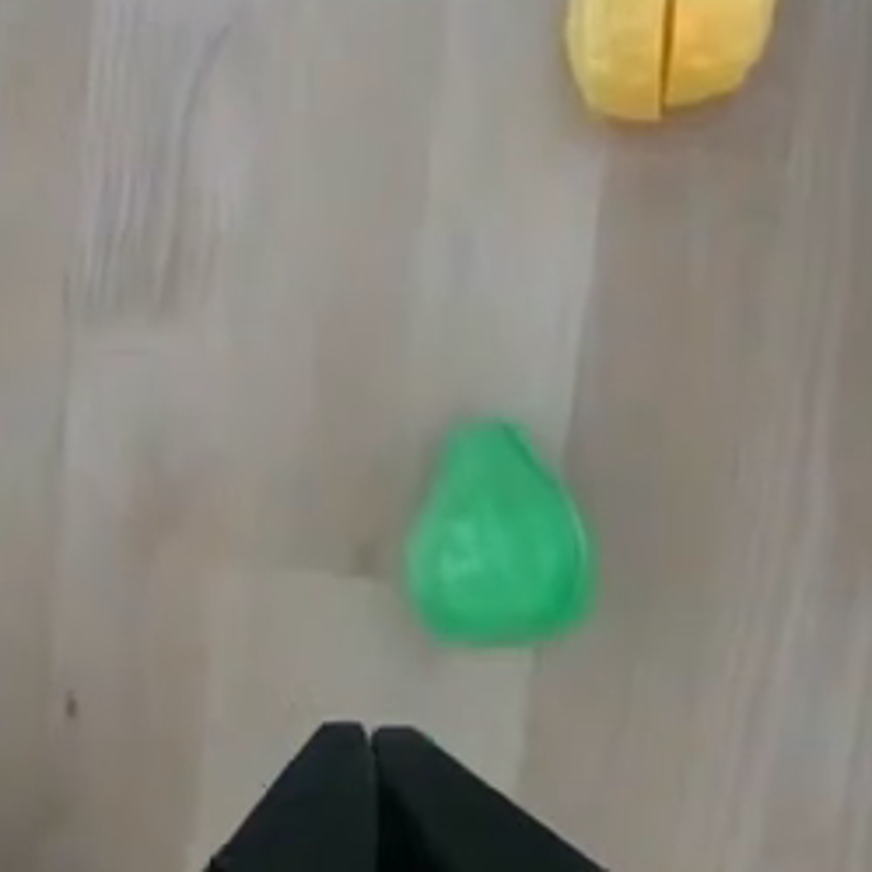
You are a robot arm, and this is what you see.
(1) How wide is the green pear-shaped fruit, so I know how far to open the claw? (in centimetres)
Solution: 4.3 centimetres
